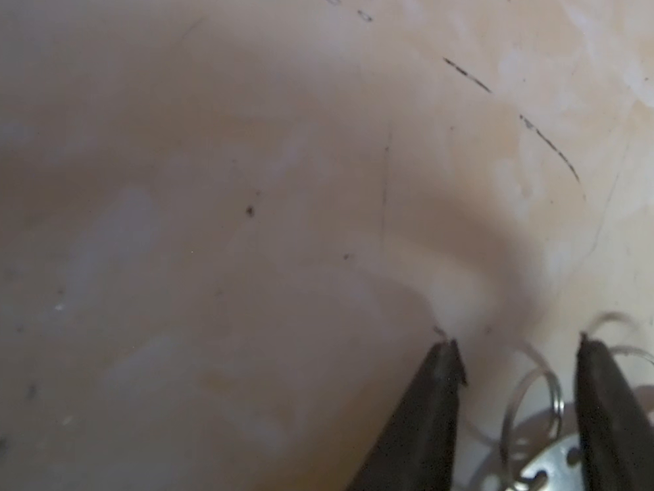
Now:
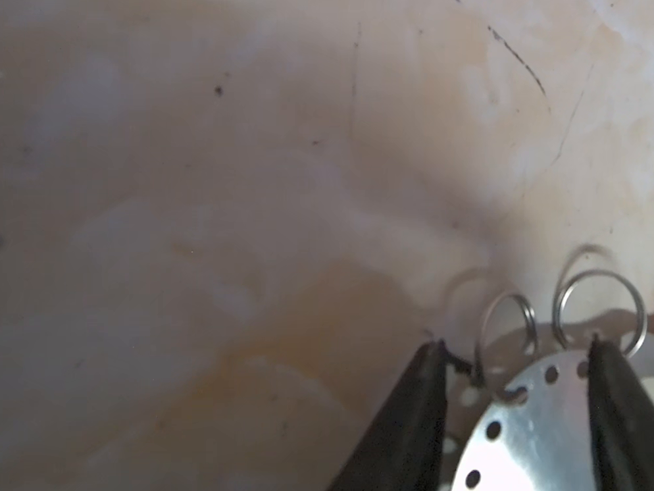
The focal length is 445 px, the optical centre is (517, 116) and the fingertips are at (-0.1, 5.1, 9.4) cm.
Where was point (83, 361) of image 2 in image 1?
out of view
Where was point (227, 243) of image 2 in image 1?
[256, 372]
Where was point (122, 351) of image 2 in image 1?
out of view
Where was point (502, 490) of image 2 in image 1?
out of view
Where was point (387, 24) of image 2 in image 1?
[418, 124]
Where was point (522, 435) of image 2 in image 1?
out of view
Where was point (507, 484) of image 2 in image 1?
out of view
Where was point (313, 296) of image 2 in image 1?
[343, 420]
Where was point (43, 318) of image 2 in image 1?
[73, 469]
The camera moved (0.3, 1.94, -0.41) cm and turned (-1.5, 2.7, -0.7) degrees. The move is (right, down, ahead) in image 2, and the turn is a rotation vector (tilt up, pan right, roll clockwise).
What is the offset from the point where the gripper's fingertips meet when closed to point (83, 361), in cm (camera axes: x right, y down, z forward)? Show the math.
Same point in image 1: out of view, so can't triangulate
Depth by eye: about 7.6 cm
Right of the camera: about -7.4 cm
Down from the camera: about 3.9 cm
From the fingertips = (right, down, depth) - fingertips = (-7.4, 3.9, 7.6) - (-0.1, 5.1, 9.4) = (-7.3, -1.2, -1.8) cm
Between the fingers? no
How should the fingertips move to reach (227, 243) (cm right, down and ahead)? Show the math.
Same point in image 1: (256, 372)
Lens distortion: small
With the camera's turn undone = (256, 372) rotated by (1.5, -2.7, 0.7) degrees = (228, 361)
Disparity in y = 361 - 243 = 118 px
Pixels from centre = 361 - 116 = 245 px
Depth = (focal length * move down - pixels from centre * move ahead) / disparity = (445 * 1.94 - 245 * (-0.41)) / 118 = (863.3 - (-100.45)) / 118 = 963.75 / 118 = 8.2 cm
Right of the camera = (x - centre x) * depth / focal length = (227 - 517) * 8.2 / 445 = -5.3 cm
Down from the camera = (y - centre y) * depth / focal length = (243 - 116) * 8.2 / 445 = 2.3 cm
From the fingertips = (right, down, depth) - fingertips = (-5.3, 2.3, 8.2) - (-0.1, 5.1, 9.4) = (-5.2, -2.8, -1.2) cm
Between the fingers? no
